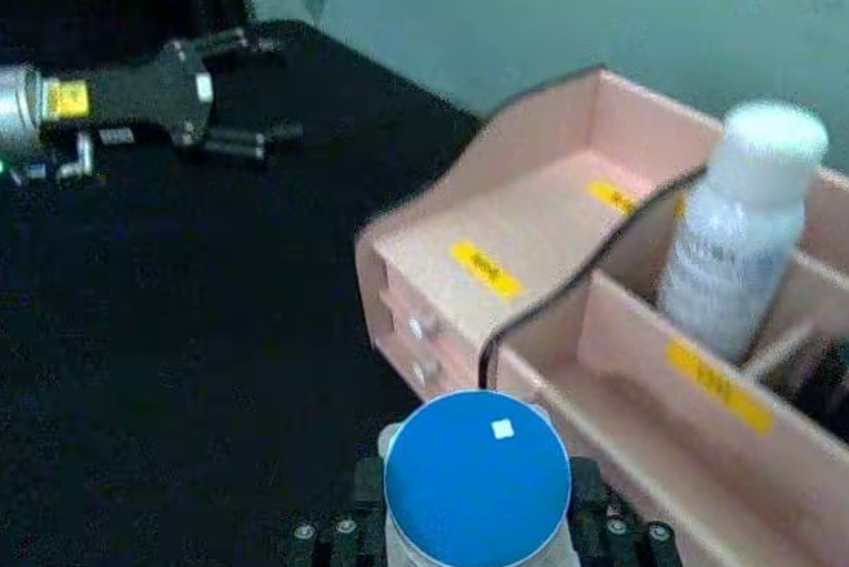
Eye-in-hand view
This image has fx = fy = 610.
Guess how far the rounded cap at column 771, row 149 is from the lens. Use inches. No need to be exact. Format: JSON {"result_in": 8}
